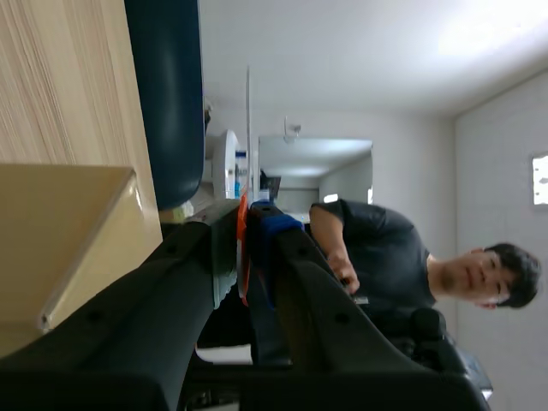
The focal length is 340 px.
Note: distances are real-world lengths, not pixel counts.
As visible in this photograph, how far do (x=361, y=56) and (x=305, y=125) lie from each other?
85.3 centimetres

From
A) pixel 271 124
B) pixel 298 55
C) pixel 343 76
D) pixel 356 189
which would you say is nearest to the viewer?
pixel 298 55

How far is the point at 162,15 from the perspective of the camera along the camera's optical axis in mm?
468

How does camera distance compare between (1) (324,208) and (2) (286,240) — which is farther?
(1) (324,208)

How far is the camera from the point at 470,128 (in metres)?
2.515

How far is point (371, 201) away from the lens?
104.06 inches

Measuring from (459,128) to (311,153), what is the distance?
47.11 inches

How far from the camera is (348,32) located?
1665mm

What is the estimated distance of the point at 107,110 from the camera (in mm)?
371

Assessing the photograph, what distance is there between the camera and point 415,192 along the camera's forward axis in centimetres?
265.1

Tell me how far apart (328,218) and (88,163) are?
779mm

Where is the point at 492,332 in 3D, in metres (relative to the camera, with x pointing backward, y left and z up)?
(-2.211, -1.428, -0.863)

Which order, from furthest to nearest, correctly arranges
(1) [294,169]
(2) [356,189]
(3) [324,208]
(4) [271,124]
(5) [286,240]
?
1. (1) [294,169]
2. (2) [356,189]
3. (4) [271,124]
4. (3) [324,208]
5. (5) [286,240]

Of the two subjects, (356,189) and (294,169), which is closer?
(356,189)

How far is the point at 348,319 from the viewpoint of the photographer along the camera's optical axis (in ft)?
0.217

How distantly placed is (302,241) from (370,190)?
265.4cm

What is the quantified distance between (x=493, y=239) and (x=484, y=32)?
1.321m

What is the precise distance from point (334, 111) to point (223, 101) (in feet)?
2.876

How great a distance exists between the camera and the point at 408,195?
104.25 inches

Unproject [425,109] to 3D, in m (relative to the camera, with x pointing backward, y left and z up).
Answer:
(-2.579, -1.130, 0.731)

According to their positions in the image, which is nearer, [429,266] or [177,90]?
[177,90]

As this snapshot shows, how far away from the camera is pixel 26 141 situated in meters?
0.241

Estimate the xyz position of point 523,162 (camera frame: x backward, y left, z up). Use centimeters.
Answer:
(-202.1, -149.3, 25.2)
